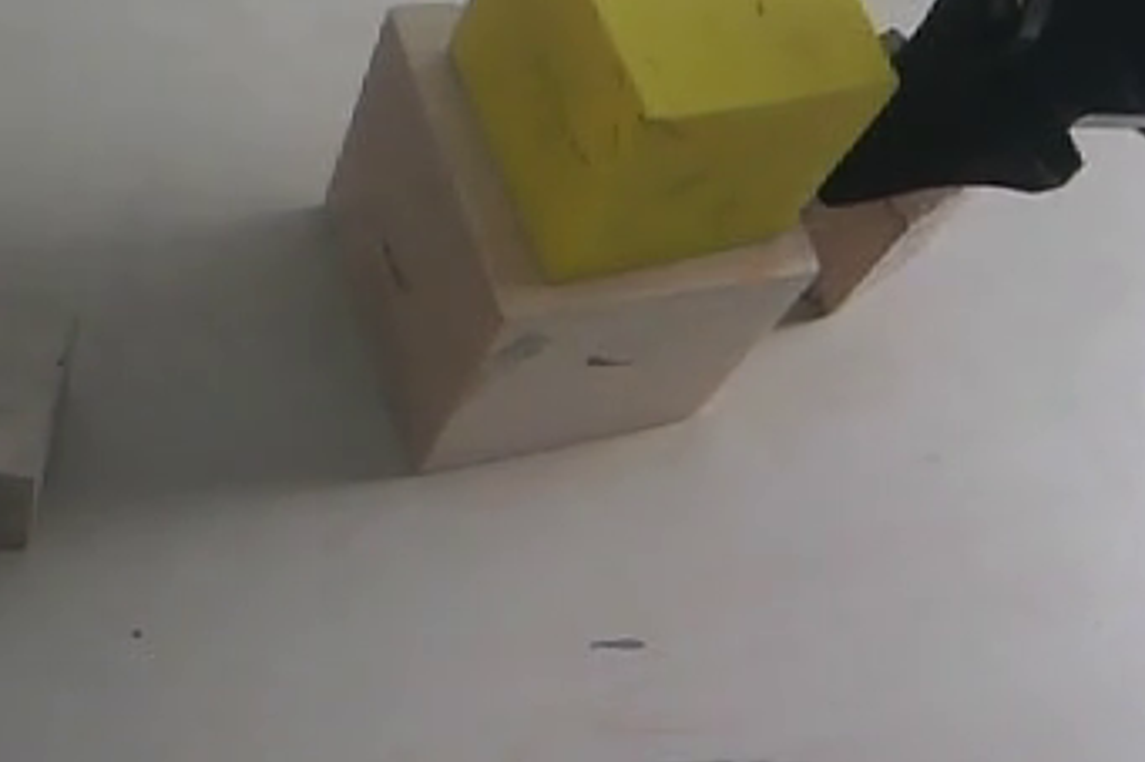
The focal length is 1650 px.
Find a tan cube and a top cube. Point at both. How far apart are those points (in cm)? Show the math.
Tan cube: pixel (512, 360), depth ≈ 35.7 cm
Top cube: pixel (666, 48), depth ≈ 30.0 cm
Gap in the image plane ≈ 6.4 cm
Depth gap = 35.7 - 30.0 = 5.7 cm
Straight-line distance = √(gap in the image plane² + depth gap²) = √(6.4² + 5.7²) = 8.6 cm
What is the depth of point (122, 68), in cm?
41.8
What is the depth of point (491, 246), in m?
0.342
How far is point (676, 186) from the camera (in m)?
0.322
